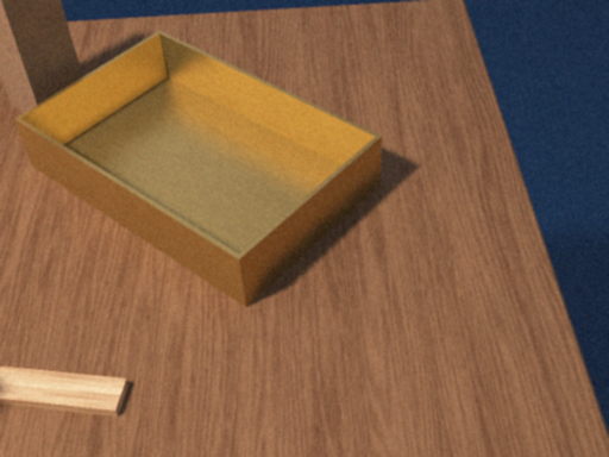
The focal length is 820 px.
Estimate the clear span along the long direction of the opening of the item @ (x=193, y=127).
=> Approx. 19.6 centimetres
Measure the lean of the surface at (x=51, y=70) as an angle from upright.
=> Approx. 0 degrees
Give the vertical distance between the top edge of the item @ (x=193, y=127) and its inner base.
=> Approx. 3.8 centimetres
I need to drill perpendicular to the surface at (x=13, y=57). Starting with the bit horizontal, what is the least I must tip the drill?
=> Approx. 0 degrees
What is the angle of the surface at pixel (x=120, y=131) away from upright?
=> Approx. 90 degrees
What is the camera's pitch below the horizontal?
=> Approx. 46 degrees
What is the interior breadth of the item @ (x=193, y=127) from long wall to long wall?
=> Approx. 12.4 centimetres
